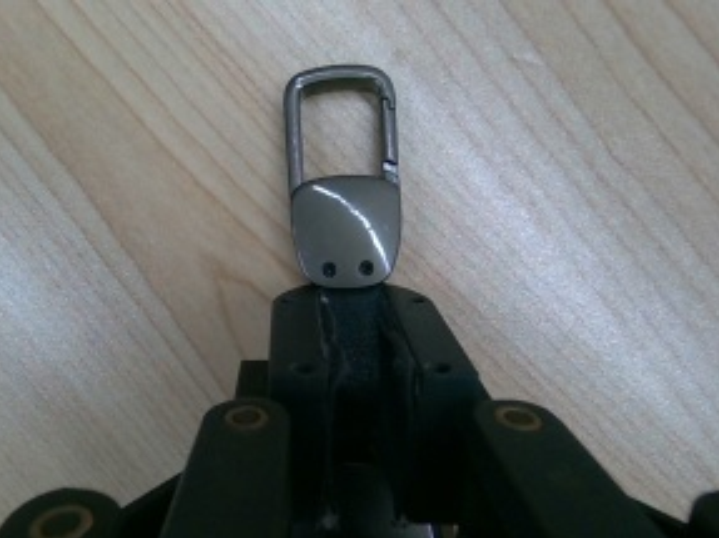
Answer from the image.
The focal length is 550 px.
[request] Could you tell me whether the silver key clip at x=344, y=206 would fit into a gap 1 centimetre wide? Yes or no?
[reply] no
